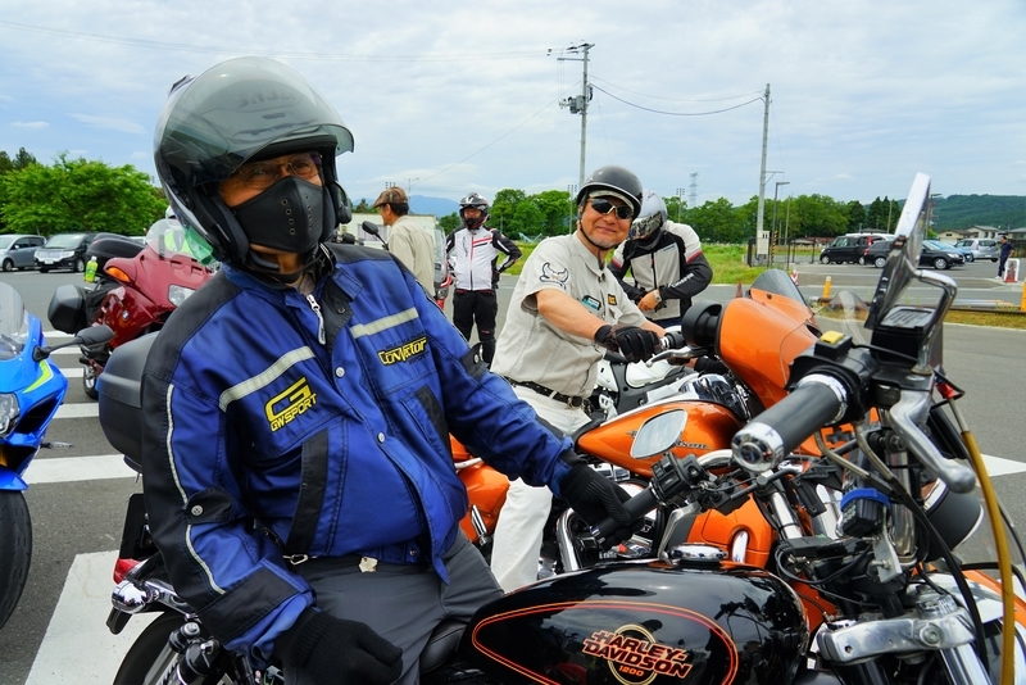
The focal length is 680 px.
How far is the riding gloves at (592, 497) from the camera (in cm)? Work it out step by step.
Edge pixels: (567, 470), (631, 534)
Actual span ≈ 16.2 cm
Span in pixels = √((631 − 567)² + (534 − 470)²) = 91 px
Distance from the camera = focal length × actual span ÷ span in pixels = 680 × 16.2 ÷ 91 = 121.1 cm
